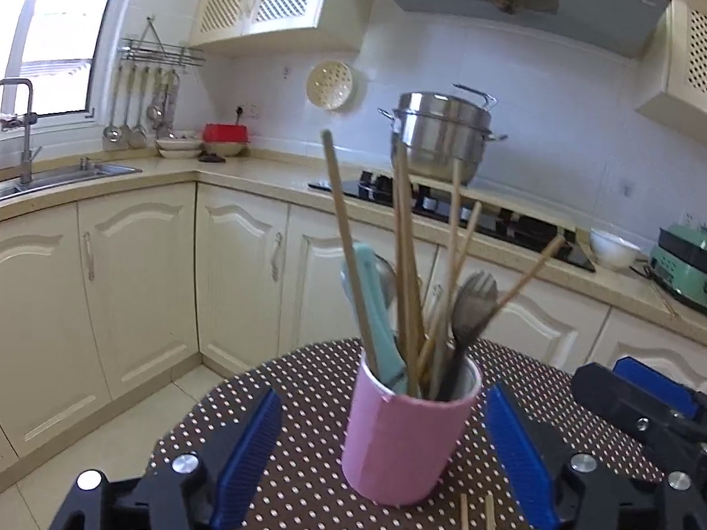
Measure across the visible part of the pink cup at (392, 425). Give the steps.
True size ≈ 7.5 cm
Endpoints: (349, 418), (460, 438)
Size in the image = sqrt((460 - 349)^2 + (438 - 418)^2) = 113 px
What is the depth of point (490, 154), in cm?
115.2
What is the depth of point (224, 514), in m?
0.062
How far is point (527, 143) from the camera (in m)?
1.087
